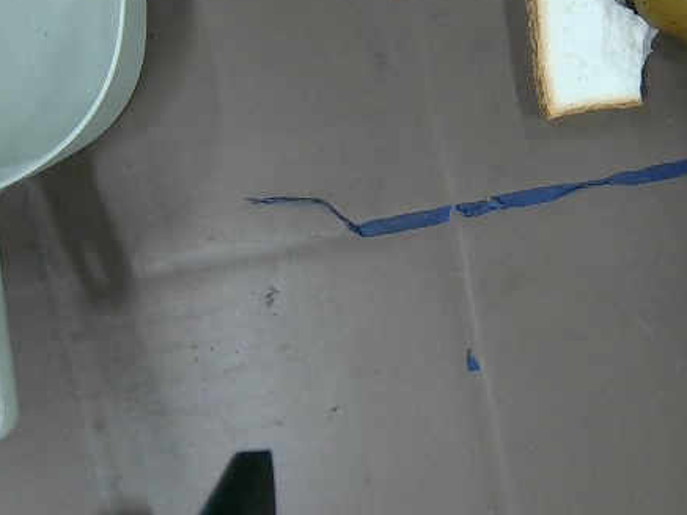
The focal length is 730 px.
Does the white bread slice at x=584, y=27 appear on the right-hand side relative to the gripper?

Yes.

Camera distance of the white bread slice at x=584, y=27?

About 0.424 metres.

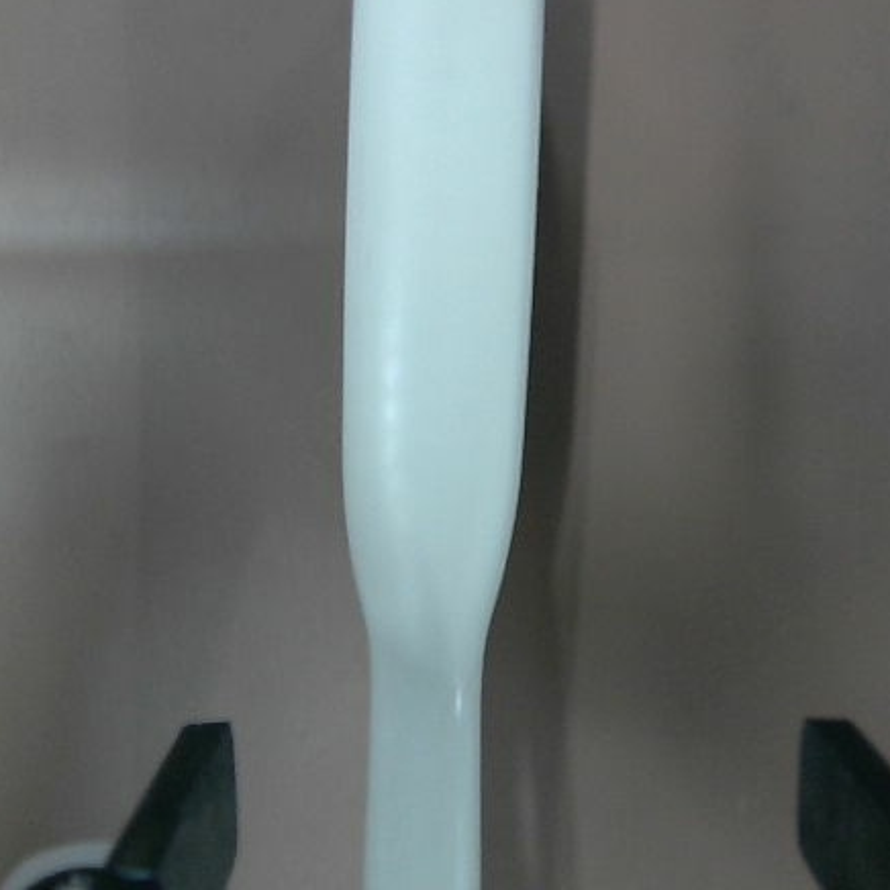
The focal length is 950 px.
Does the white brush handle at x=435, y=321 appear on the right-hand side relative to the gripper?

No.

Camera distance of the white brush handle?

About 0.181 metres.

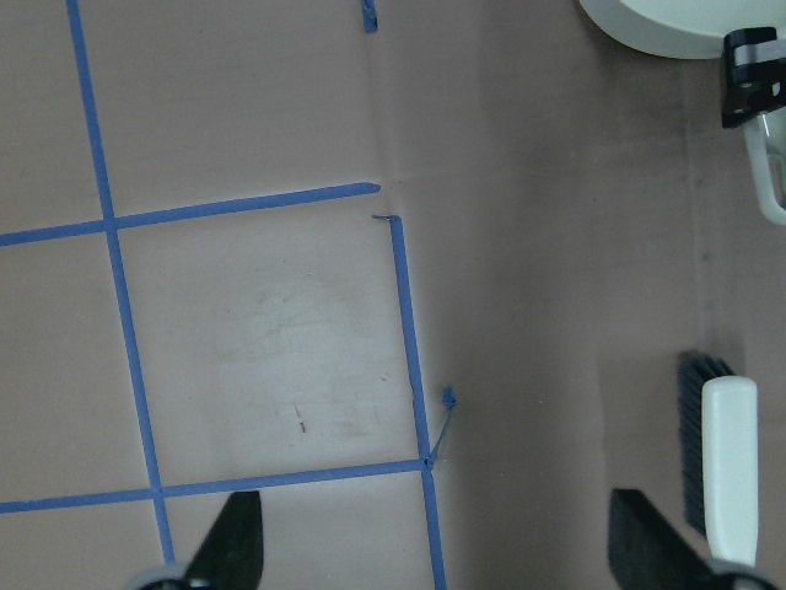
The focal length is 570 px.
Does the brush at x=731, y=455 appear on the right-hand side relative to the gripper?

Yes.

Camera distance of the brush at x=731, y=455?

About 0.421 metres.

